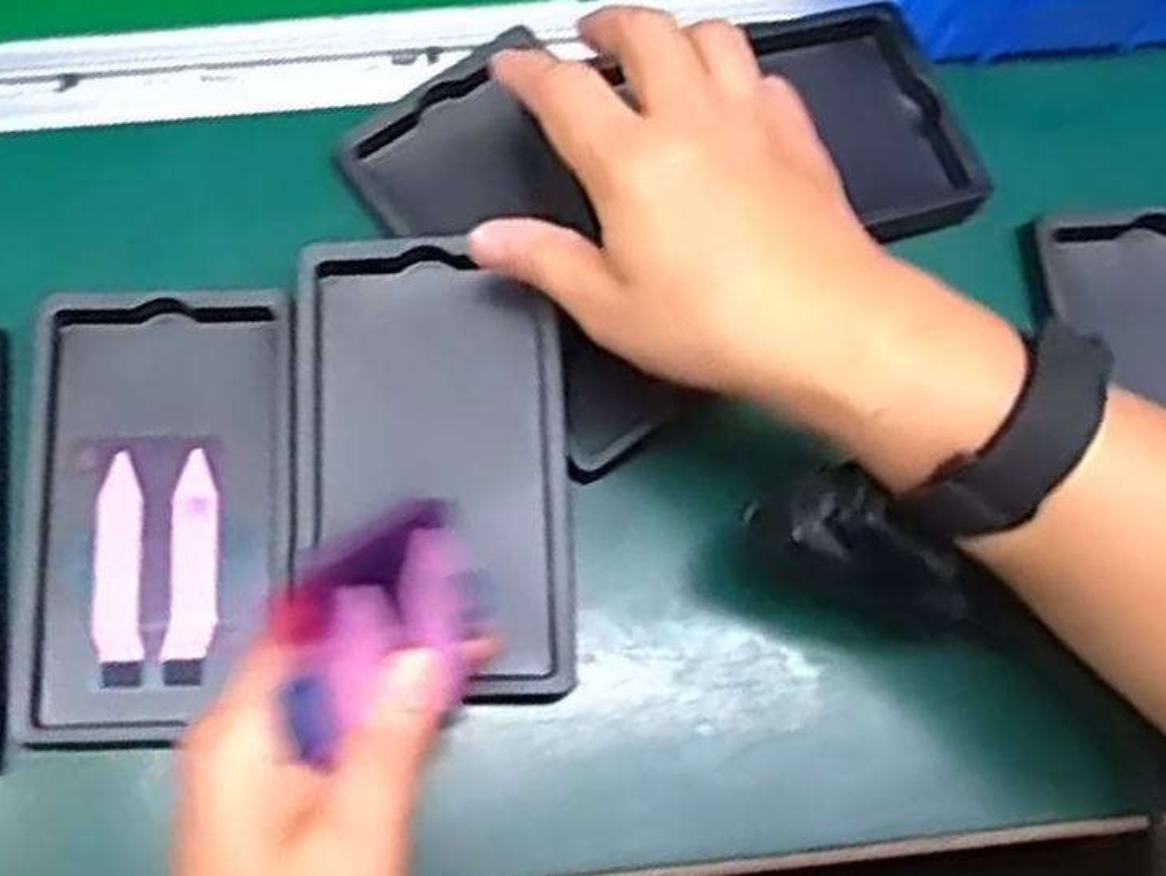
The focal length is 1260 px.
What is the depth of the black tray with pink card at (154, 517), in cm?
44.3
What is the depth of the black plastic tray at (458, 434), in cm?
44.1
